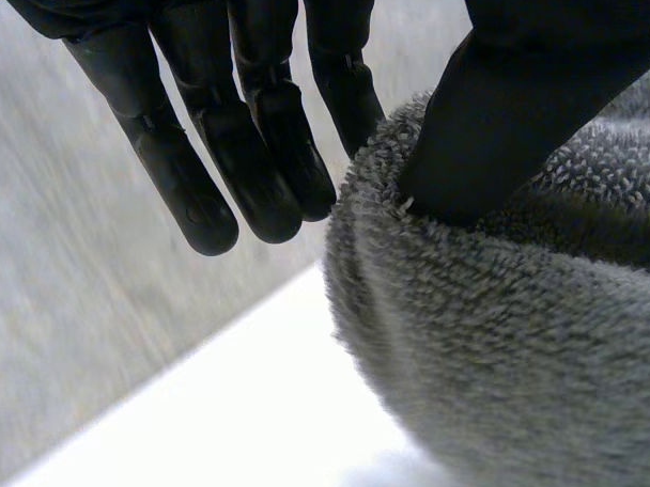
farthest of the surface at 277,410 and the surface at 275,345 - The surface at 275,345
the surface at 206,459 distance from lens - 32 centimetres
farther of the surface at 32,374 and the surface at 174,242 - The surface at 174,242
